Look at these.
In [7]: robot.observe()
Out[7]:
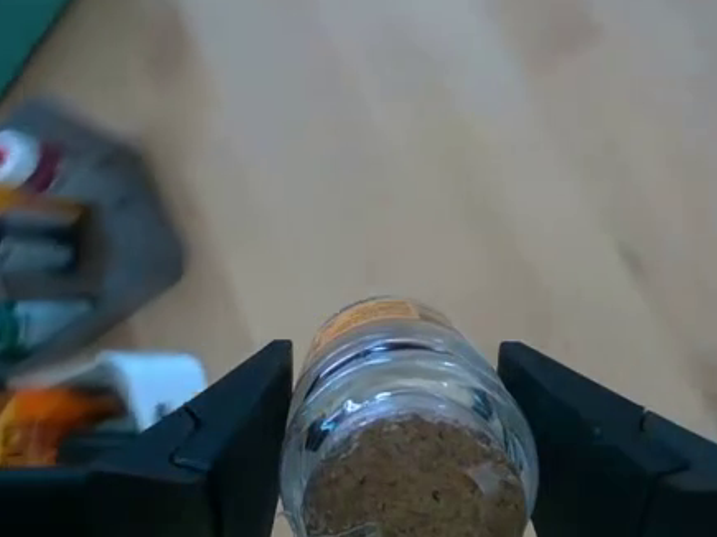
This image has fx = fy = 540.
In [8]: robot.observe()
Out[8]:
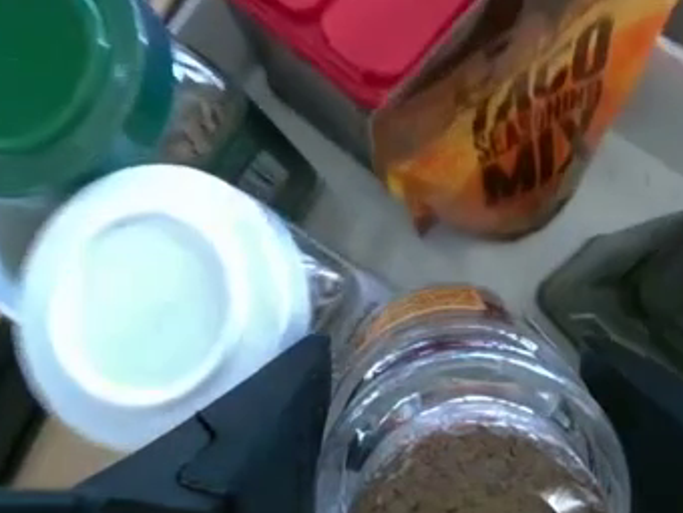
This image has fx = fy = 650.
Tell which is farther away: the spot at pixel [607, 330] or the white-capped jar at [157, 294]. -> the spot at pixel [607, 330]
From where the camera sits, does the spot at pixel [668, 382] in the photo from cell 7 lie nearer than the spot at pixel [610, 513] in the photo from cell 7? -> no
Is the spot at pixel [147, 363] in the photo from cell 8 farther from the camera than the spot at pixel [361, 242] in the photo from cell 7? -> no
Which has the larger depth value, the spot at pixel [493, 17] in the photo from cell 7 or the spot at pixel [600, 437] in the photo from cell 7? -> the spot at pixel [493, 17] in the photo from cell 7
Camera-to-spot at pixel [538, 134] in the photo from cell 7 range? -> around 31.8 cm
